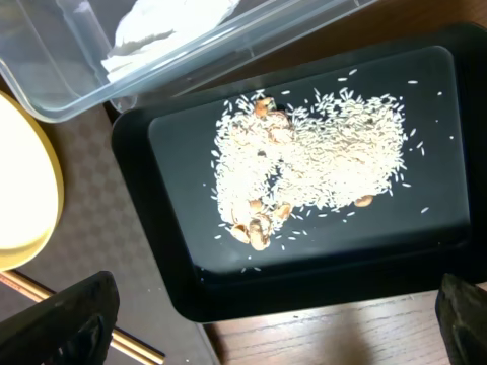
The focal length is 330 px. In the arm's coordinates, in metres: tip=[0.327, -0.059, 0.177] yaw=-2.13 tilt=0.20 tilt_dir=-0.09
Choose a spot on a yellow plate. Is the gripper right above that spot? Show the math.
Yellow plate: pixel (6, 172)
Where the gripper would land: (294, 167)
Error right in the image: about -0.269 m
Error up in the image: about -0.014 m
Image right, in the arm's axes = (cos(yaw), sin(yaw)) = (cos(-2.13), sin(-2.13)) = (-0.531, -0.848)
Image up, in the arm's axes = (-sin(yaw), cos(yaw)) = (0.848, -0.531)
Move = error right * image right + error up * image up = -0.269 * (-0.531, -0.848) + (-0.014) * (0.848, -0.531) = (0.131, 0.236) m
Target = tip + move = (0.327, -0.059) + (0.131, 0.236) = (0.458, 0.177) m
Distance to move = sqrt(0.131^2 + 0.236^2) = 0.270 m
Lined up (within 0.02 m)? 0.270 >= 0.02, so no
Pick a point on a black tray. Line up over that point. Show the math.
Black tray: pixel (383, 254)
Where the gripper would land: (294, 167)
Error right in the image: about 0.080 m
Error up in the image: about -0.079 m
Image right, in the arm's axes = (cos(yaw), sin(yaw)) = (cos(-2.13), sin(-2.13)) = (-0.531, -0.848)
Image up, in the arm's axes = (-sin(yaw), cos(yaw)) = (0.848, -0.531)
Move = error right * image right + error up * image up = 0.080 * (-0.531, -0.848) + (-0.079) * (0.848, -0.531) = (-0.109, -0.026) m
Target = tip + move = (0.327, -0.059) + (-0.109, -0.026) = (0.218, -0.085) m
Distance to move = sqrt((-0.109)^2 + (-0.026)^2) = 0.112 m
Lined up before the move (within 0.02 m)? 0.112 >= 0.02, so no
